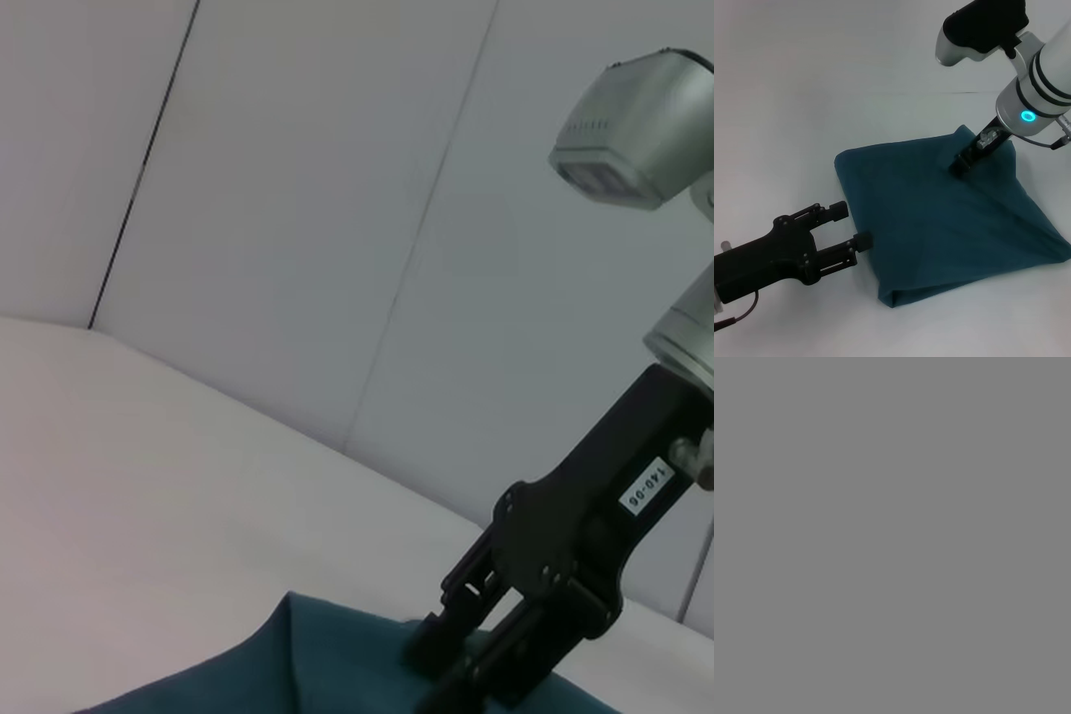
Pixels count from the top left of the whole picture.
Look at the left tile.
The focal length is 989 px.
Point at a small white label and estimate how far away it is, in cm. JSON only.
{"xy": [646, 492], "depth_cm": 41.2}
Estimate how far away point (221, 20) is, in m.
1.179
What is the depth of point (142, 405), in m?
0.934
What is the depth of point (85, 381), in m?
0.952
